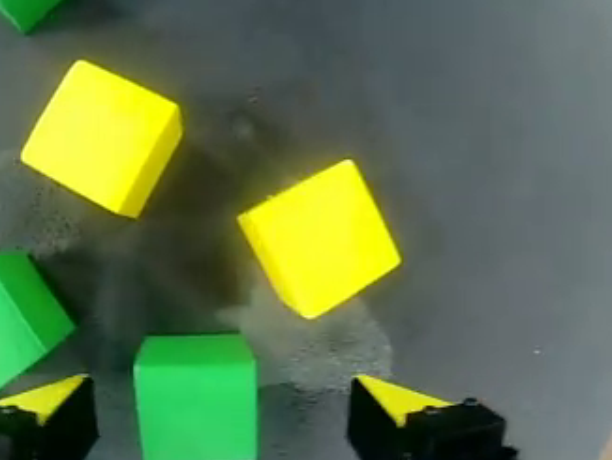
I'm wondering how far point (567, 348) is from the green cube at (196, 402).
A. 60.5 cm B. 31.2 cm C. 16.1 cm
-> C
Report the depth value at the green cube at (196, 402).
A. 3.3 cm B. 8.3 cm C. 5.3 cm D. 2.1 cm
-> B
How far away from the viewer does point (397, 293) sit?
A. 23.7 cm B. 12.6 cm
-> B
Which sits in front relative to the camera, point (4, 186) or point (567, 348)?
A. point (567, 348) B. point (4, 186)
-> B
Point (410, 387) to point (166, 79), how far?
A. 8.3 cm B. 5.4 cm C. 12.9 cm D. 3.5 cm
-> C
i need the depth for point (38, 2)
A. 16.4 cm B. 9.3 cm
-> B
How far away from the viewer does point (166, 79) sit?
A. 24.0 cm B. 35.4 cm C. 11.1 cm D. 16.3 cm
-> C
